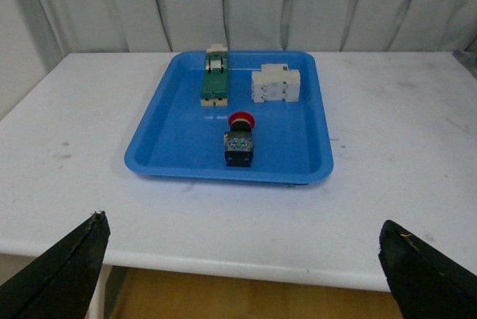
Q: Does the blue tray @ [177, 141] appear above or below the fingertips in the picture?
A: above
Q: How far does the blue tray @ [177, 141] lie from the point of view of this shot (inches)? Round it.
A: 20
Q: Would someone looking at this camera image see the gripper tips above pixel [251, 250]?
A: yes
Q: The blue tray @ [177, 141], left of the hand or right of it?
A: left
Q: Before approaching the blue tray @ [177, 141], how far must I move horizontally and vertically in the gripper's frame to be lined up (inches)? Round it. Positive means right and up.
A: [-2, -7]
